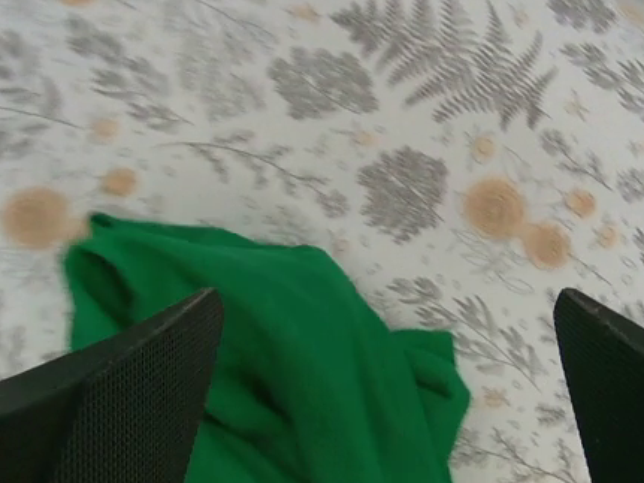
<question>From the tips of the fingers, how far is it to the t-shirt seen at 289,447? (Unit: centimetres) Format: JSON</question>
<answer>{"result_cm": 17.6}</answer>
